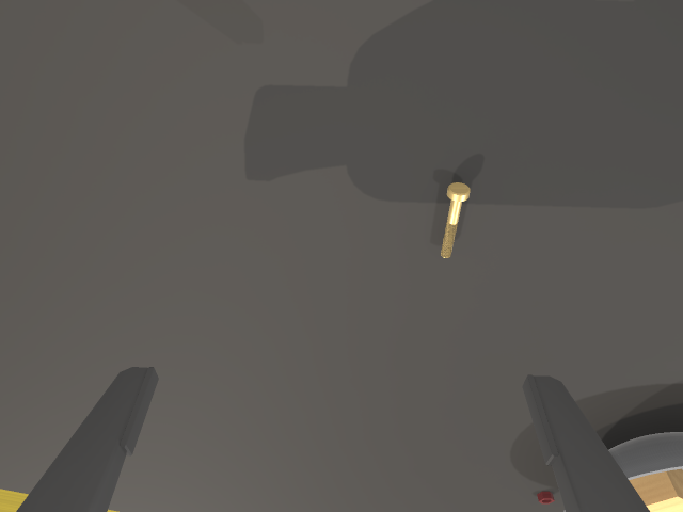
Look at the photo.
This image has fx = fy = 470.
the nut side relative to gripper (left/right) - right
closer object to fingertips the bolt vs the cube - the bolt
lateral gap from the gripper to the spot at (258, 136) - 28 mm to the left
